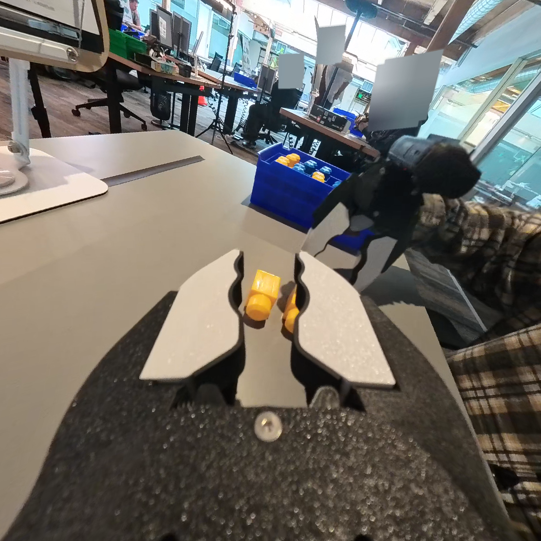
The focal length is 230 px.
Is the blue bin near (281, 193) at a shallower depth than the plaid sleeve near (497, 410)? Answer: No.
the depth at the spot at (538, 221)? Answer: Approximately 0.321 m.
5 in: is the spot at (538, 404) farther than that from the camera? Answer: Yes.
